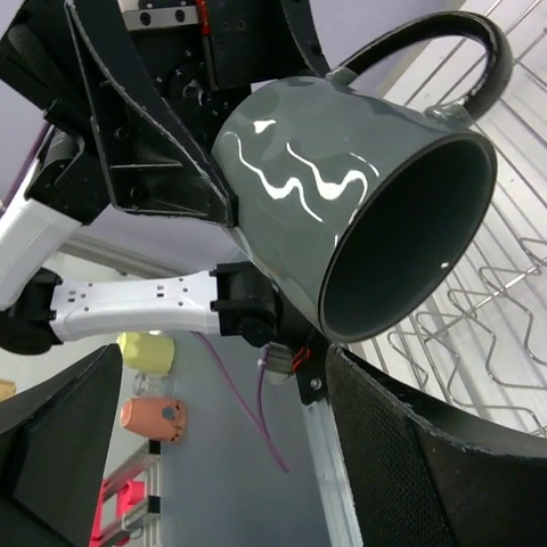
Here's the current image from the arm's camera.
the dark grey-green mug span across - 9.7 centimeters
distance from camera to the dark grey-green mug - 13.6 centimeters
